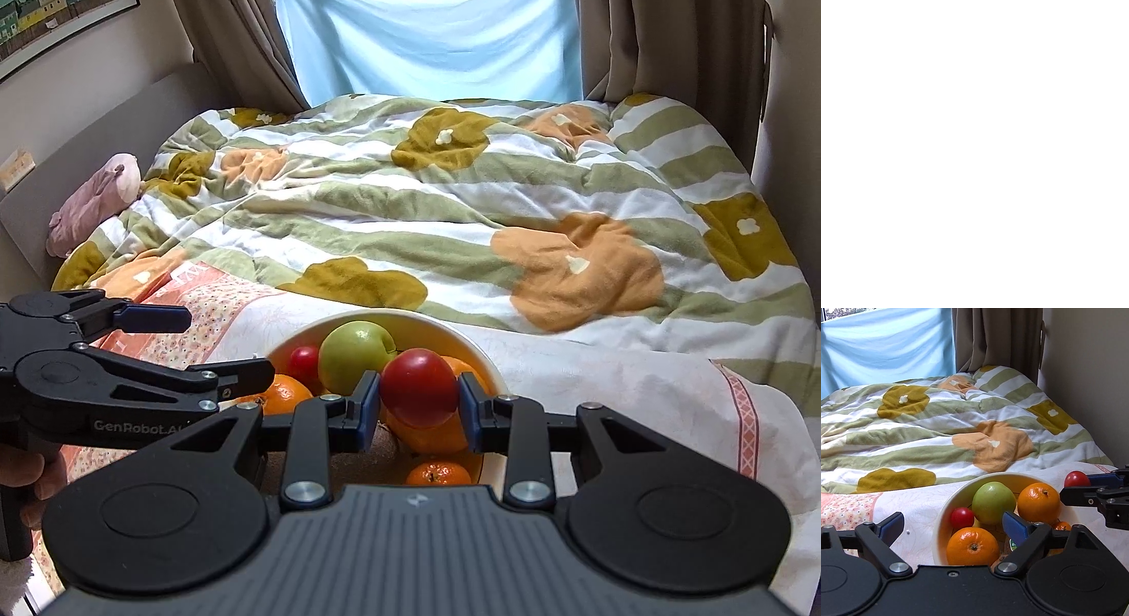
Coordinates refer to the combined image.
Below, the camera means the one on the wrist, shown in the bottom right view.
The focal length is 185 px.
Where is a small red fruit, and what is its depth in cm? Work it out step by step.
Pixel: (962, 517)
Edges: (950, 521), (974, 514)
Apparent span = sqrt((974 - 950)^2 + (521 - 514)^2) = 25 px
True span: about 3.1 cm
Distance from the camera = focal length * true span / apparent span = 185 * 3.1 / 25 = 22.9 cm
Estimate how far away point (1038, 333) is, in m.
0.892
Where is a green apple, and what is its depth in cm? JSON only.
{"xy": [993, 503], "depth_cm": 21.3}
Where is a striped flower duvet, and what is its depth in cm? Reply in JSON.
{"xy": [907, 439], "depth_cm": 66.7}
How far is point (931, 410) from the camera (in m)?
0.724
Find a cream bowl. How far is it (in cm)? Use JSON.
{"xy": [956, 496], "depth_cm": 24.0}
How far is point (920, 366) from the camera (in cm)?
119.8
